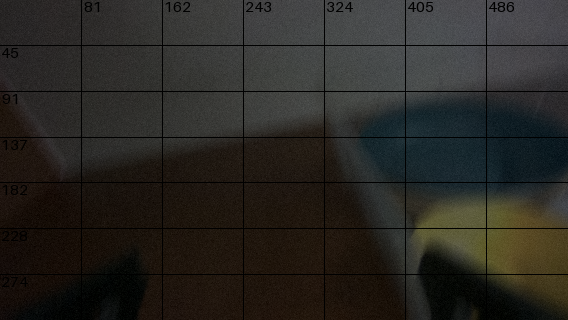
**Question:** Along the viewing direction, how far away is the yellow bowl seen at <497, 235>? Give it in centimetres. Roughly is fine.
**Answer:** 23

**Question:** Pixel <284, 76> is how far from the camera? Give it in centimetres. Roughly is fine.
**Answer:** 58

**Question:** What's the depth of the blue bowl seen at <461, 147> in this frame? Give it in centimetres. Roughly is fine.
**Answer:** 37

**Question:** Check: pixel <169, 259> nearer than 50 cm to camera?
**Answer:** Yes.

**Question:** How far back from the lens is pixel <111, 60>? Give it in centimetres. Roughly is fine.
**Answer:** 56

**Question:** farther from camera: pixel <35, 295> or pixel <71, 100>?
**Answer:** pixel <71, 100>

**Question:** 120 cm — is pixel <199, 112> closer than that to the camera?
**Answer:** Yes.

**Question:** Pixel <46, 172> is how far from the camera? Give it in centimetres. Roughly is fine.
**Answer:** 63

